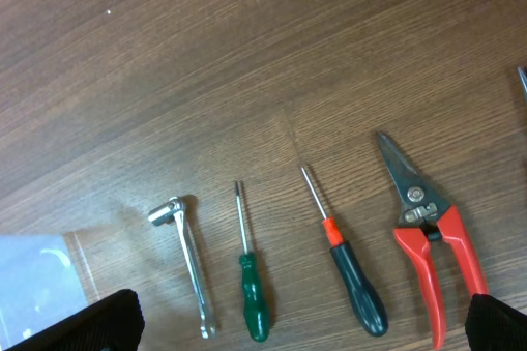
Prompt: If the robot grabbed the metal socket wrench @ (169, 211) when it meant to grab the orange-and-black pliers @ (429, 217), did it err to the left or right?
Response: Left.

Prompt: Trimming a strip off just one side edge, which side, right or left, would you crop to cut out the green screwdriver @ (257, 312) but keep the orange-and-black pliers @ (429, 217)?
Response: Left.

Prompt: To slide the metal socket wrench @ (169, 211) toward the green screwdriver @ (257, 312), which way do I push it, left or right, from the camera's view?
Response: Right.

